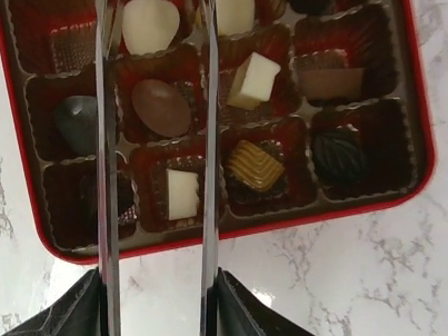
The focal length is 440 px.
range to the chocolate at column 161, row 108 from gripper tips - 11.3 centimetres
